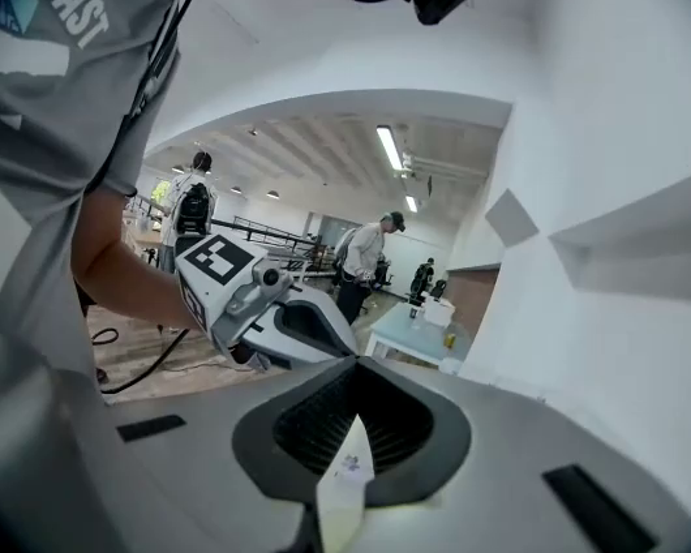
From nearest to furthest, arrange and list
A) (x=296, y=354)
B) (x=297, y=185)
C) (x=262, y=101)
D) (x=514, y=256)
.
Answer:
(x=296, y=354) < (x=514, y=256) < (x=262, y=101) < (x=297, y=185)

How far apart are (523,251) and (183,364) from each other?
85.14 inches

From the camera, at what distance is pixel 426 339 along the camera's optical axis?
1244 millimetres

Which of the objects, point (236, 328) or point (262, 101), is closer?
point (236, 328)

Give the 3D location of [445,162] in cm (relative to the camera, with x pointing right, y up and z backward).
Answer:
(138.3, 159.2, -230.7)

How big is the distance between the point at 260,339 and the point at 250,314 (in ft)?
0.088

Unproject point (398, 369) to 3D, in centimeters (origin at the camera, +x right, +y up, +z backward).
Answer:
(2.6, -4.7, -9.3)

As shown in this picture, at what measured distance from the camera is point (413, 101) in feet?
2.800

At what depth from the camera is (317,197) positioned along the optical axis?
3.921 metres

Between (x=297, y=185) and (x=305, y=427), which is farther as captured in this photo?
(x=297, y=185)

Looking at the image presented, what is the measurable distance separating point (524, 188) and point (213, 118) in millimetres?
2711

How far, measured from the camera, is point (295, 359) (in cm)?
16.2

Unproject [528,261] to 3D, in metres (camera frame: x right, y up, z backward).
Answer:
(0.687, 0.049, -0.570)

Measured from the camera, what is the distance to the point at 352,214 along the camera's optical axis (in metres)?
3.887

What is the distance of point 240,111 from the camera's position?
1384mm

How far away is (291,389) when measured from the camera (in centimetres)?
7.3

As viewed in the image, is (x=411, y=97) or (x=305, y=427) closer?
(x=305, y=427)

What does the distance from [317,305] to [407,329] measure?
1265 mm

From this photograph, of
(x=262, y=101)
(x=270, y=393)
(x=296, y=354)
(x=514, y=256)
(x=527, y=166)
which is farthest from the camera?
(x=262, y=101)

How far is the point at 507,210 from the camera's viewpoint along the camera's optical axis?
2.137 feet

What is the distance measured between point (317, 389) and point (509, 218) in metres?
0.977

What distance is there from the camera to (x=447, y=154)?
2.185m

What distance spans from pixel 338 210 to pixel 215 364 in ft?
11.123
